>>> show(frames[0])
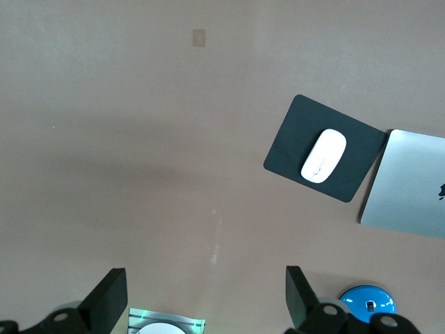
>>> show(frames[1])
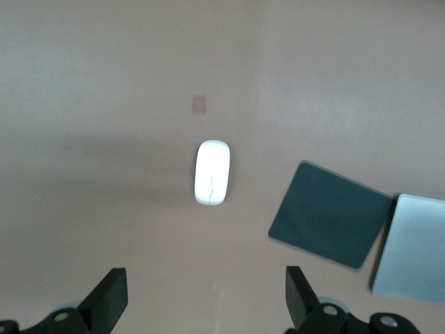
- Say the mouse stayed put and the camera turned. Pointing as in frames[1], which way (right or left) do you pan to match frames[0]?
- left
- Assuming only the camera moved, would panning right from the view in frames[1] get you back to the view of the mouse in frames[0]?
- no
